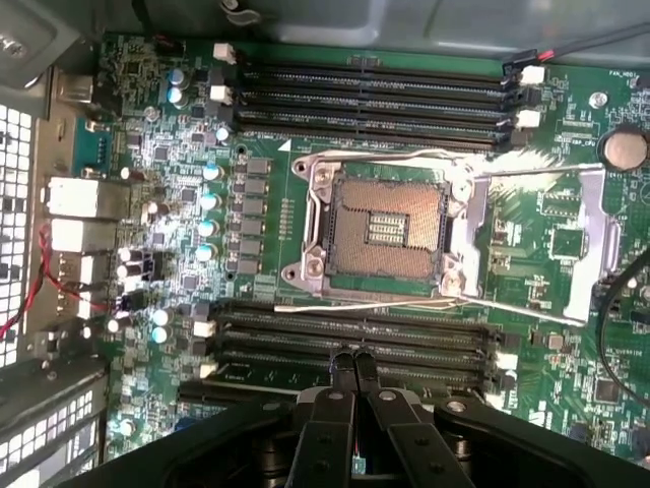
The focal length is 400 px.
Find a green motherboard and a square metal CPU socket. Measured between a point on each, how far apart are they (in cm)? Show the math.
Green motherboard: at (531, 238), depth ≈ 20.2 cm
Square metal CPU socket: at (384, 224), depth ≈ 20.6 cm
Difference across the image ≈ 7.5 cm
Depth difference = 20.6 - 20.2 = 0.4 cm
Distance = √(difference across the image² + depth difference²) = √(7.5² + 0.4²) = 7.5 cm
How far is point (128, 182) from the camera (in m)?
0.21
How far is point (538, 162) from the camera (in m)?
0.20
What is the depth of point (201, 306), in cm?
19.4
